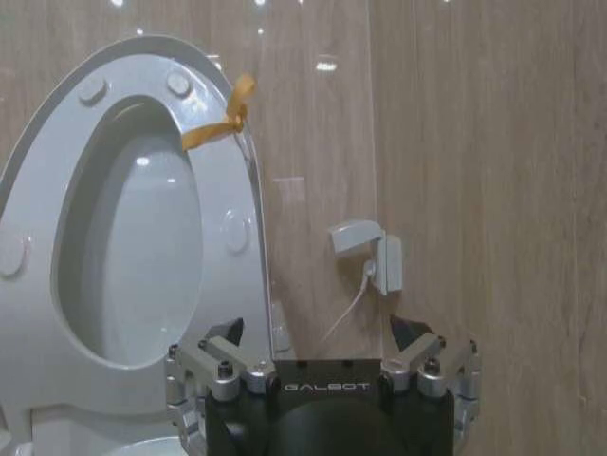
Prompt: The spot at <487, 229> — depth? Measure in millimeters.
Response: 410 mm

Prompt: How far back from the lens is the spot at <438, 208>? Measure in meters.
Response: 0.531 m

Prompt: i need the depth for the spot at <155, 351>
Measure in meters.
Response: 0.475 m

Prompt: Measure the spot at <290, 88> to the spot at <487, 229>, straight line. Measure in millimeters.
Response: 520 mm

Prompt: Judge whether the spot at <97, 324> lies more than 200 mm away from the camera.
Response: Yes

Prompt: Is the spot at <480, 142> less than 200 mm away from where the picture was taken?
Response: No

